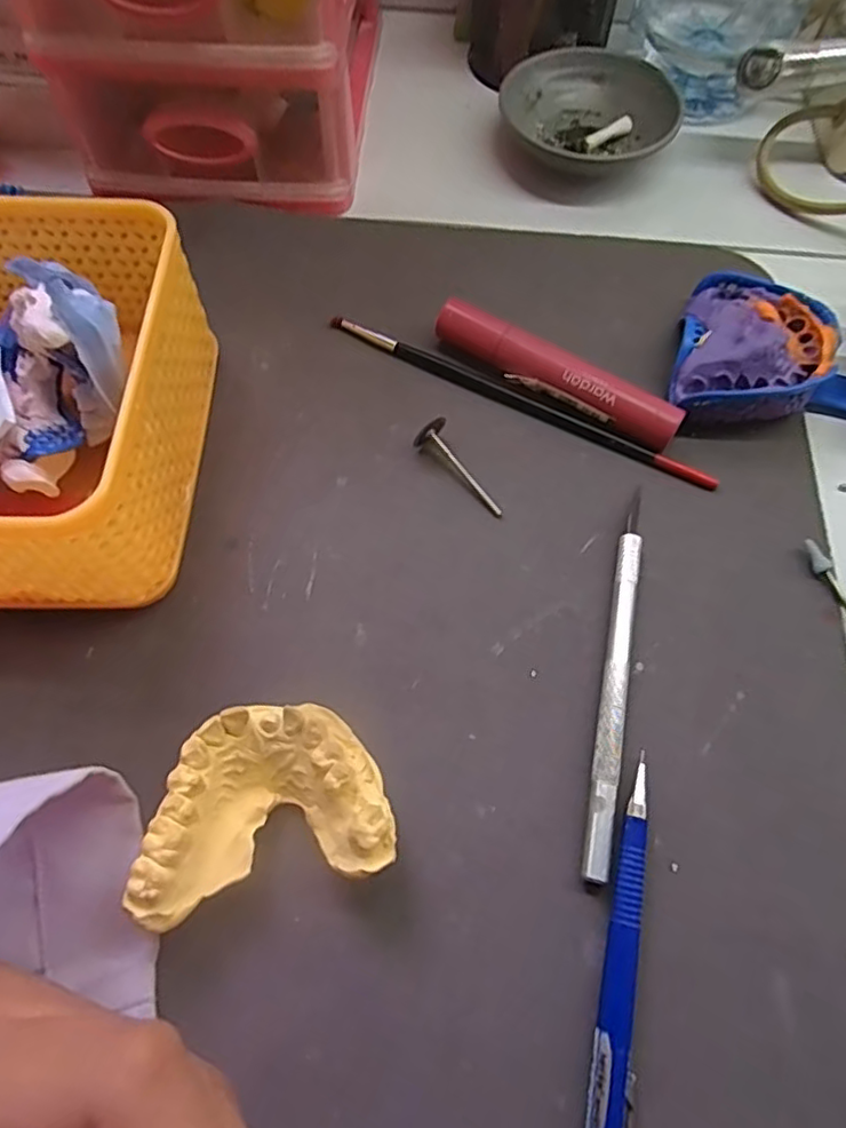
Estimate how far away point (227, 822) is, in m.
0.178
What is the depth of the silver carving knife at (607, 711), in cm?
21.9
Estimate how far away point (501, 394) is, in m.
0.268
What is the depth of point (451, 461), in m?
0.244
